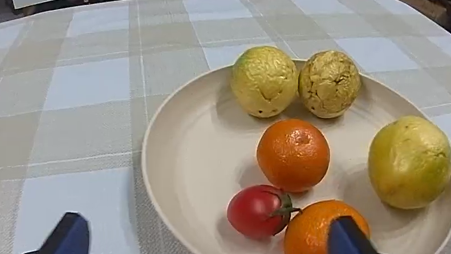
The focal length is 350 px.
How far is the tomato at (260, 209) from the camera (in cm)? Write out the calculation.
Actual size ≈ 3.1 cm
Endpoints: (241, 234), (277, 189)
Size in the image = sqrt((277 - 241)^2 + (234 - 189)^2) = 58 px
Depth = focal length * actual size / size in the image = 350 * 3.1 / 58 = 18.7 cm
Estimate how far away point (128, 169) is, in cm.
25.0
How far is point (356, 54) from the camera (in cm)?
38.2
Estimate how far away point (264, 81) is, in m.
0.253
